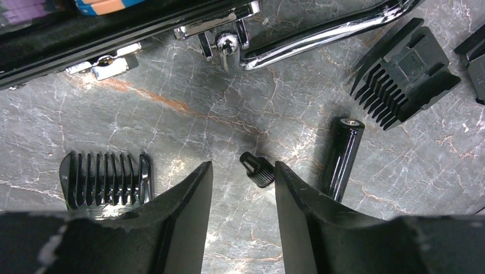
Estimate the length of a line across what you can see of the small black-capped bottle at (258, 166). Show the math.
True size: about 1.6 cm
Opposite edges: (249, 176), (266, 159)
Apparent size = sqrt((266 - 249)^2 + (176 - 159)^2) = 24 px
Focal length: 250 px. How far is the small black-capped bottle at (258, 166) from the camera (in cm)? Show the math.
Distance from the camera = focal length * true size / apparent size = 250 * 1.6 / 24 = 16.7 cm
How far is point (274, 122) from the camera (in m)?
0.154
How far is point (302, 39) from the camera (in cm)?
12.4
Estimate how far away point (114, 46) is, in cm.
8.6
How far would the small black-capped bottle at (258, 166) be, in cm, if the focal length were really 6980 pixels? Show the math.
Distance from the camera = focal length * true size / apparent size = 6980 * 1.6 / 24 = 465.3 cm
